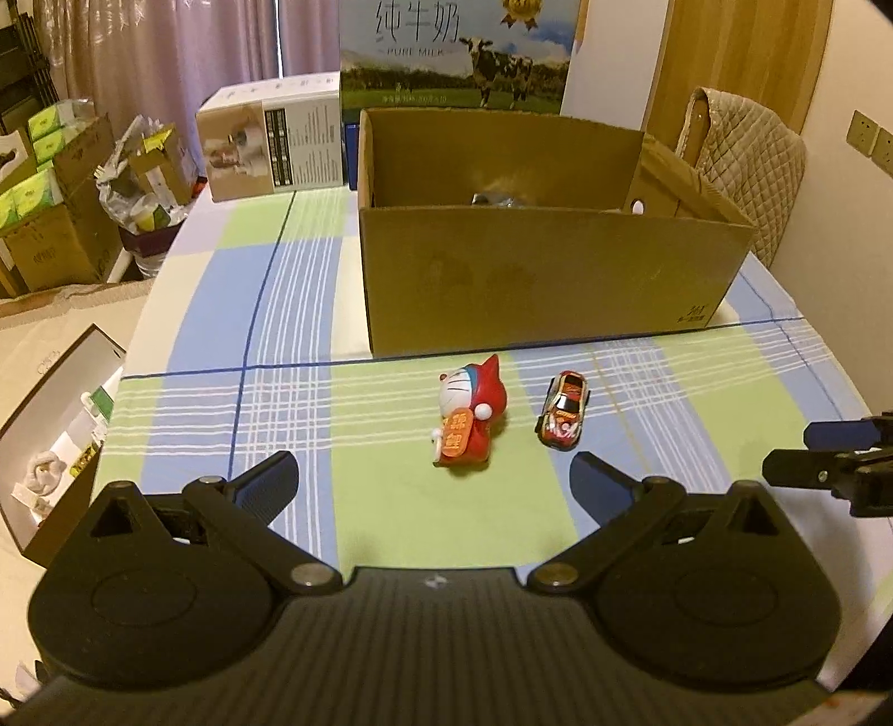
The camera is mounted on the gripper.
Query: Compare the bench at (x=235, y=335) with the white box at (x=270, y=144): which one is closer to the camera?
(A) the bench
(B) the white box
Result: A
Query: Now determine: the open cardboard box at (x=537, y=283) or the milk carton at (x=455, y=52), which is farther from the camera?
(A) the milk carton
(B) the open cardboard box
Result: A
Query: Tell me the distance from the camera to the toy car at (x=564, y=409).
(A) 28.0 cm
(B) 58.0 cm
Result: A
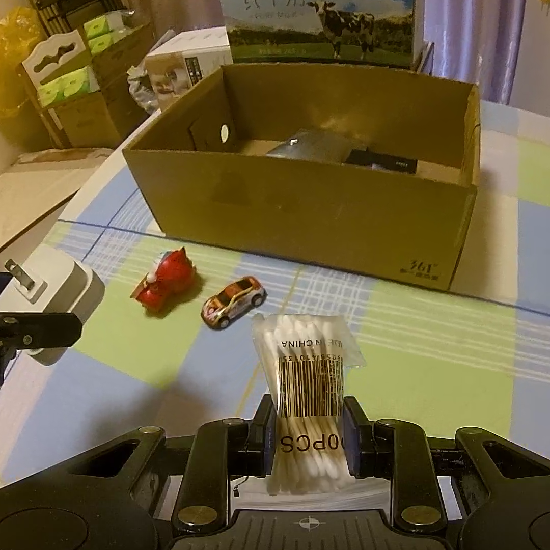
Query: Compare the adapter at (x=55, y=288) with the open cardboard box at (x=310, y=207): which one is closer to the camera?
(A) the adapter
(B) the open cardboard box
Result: A
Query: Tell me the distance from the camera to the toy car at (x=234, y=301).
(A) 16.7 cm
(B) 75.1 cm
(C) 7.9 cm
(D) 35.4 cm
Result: D
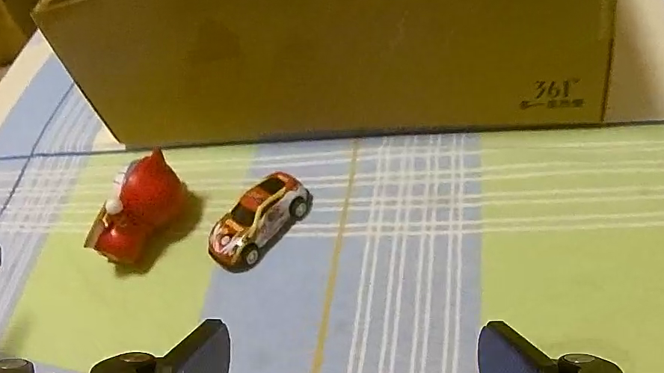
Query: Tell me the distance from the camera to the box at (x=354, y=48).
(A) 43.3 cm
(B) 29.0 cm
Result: B
